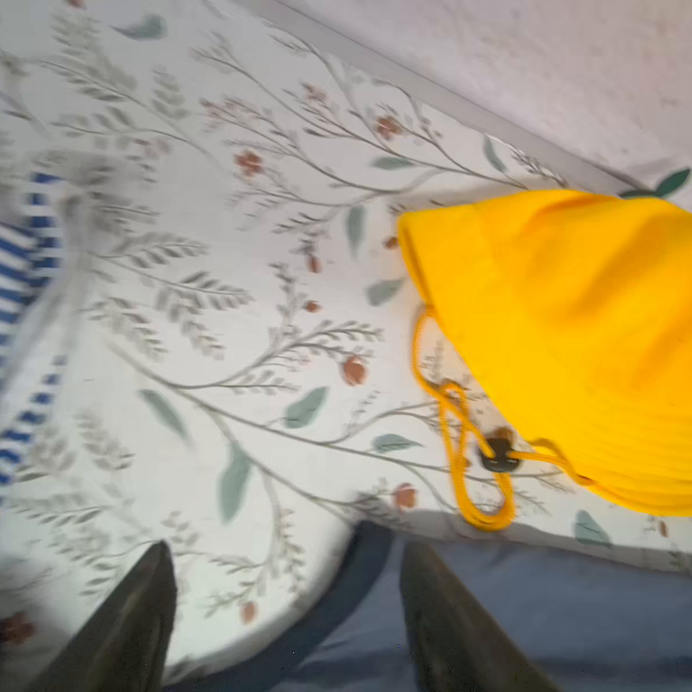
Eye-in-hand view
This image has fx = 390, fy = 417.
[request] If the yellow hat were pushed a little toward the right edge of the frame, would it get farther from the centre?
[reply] yes
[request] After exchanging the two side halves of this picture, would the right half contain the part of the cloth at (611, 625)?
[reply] no
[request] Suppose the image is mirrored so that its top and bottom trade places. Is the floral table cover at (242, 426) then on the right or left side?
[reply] left
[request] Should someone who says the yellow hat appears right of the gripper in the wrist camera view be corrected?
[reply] no
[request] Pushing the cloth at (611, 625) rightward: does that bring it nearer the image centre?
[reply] no
